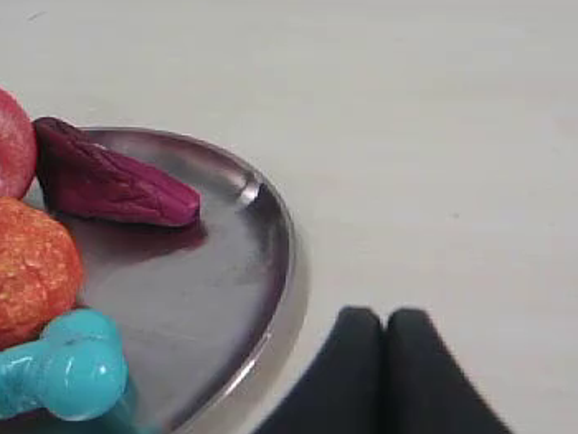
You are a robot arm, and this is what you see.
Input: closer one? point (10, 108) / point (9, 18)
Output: Point (10, 108)
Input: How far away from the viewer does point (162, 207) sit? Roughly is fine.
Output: ~435 millimeters
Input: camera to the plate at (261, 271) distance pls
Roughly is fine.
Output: ~408 millimeters
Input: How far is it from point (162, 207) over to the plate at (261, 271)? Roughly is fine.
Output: ~67 millimeters
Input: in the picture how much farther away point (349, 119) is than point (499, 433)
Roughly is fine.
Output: ~435 millimeters
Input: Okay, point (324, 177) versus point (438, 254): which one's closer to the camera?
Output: Point (438, 254)
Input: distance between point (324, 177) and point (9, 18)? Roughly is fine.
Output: ~362 millimeters
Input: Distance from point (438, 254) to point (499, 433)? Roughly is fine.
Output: ~329 millimeters
